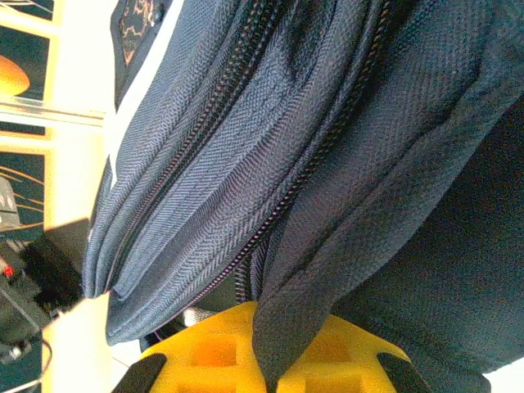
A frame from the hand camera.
Q: How much should the hand move up or down, in its own frame, to line up with the backpack near (299, 135) (inches)?
A: I'd say 2.1 inches up.
Q: what's the side-to-side gap from the fingers to the zipper track near (381, 28)
In inches, please.
A: 0.9 inches to the right, more or less.
Q: How much up-down offset separates the zipper track near (381, 28) from the TCP's approach line in the tool frame (inches)?
A: Go 2.9 inches up.
